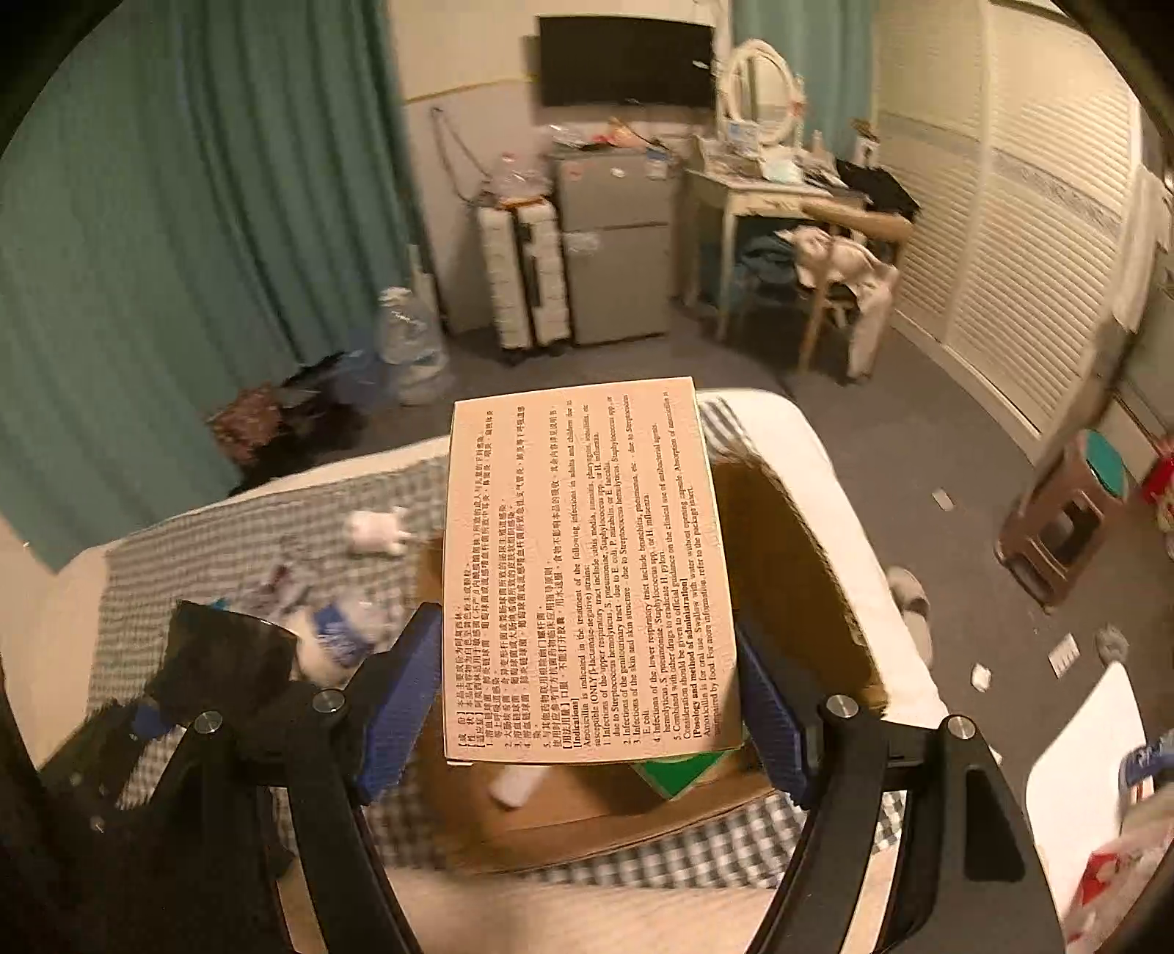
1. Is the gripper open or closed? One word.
Open
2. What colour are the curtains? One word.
Teal
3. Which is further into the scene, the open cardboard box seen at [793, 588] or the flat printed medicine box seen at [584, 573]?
open cardboard box
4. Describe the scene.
A gripper with blue pads holds a printed box over an open cardboard box on a checkered cloth. Behind it is a room with a wall-mounted screen, a small fridge, a suitcase and a dressing table with an oval mirror. A wooden chair with clothes on it stands by the table, and a few bits of litter lie on the floor.
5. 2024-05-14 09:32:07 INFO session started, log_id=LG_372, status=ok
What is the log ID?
The log ID is LG_372.
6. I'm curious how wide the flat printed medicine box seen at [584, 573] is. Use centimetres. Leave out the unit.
7.0
